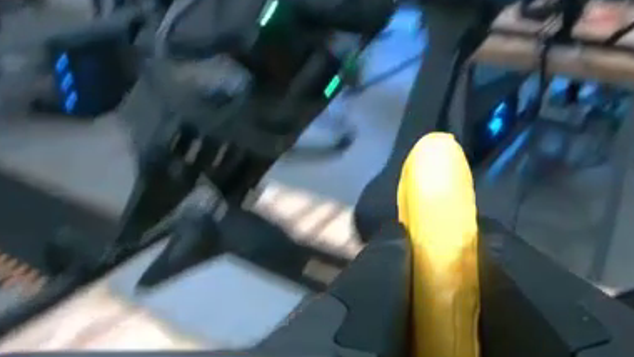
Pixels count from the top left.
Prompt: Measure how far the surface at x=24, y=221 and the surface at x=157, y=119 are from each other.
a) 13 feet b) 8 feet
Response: b

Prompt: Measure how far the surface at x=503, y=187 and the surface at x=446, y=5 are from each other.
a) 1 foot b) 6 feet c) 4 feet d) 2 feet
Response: b

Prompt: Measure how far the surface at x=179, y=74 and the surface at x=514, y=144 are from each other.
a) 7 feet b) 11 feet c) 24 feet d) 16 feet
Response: a

